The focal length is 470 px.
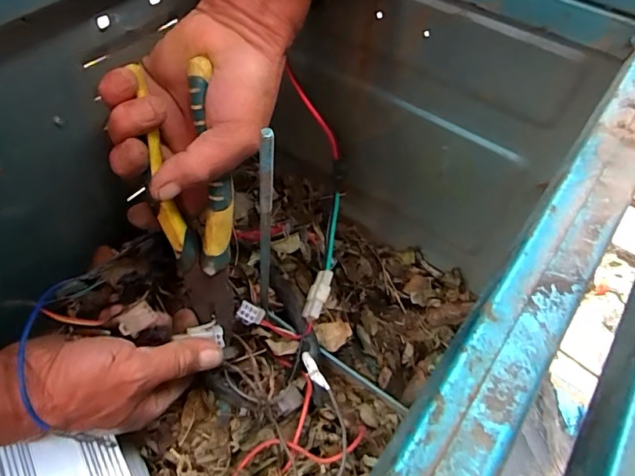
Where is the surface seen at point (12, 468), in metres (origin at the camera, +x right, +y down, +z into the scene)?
(-0.214, 0.162, 0.319)

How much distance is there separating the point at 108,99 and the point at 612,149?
255 millimetres

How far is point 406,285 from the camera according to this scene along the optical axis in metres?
0.452

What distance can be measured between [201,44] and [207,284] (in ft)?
0.504

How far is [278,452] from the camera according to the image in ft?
1.217

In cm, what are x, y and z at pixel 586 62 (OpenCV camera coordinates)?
(15.4, -10.1, 28.3)

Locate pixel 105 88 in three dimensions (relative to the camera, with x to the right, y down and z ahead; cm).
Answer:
(-12.4, -8.7, 26.9)

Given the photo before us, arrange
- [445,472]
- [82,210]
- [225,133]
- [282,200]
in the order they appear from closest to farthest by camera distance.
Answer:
[445,472] → [225,133] → [82,210] → [282,200]

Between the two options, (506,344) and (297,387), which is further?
(297,387)

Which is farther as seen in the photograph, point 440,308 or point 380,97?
point 440,308

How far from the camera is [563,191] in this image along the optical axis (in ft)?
0.532

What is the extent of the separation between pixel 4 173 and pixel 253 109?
0.170 meters

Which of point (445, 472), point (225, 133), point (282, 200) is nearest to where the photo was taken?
point (445, 472)

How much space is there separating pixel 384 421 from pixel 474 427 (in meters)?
0.284

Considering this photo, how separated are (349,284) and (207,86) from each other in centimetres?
26.6

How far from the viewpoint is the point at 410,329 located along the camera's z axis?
44.9cm

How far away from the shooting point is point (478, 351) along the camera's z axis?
0.123 meters

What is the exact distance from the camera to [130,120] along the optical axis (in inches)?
10.74

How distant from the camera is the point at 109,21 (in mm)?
304

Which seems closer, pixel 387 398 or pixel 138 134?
pixel 138 134

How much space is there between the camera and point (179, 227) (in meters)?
0.309

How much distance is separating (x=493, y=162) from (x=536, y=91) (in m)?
0.062

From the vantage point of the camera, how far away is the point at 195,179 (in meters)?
0.275
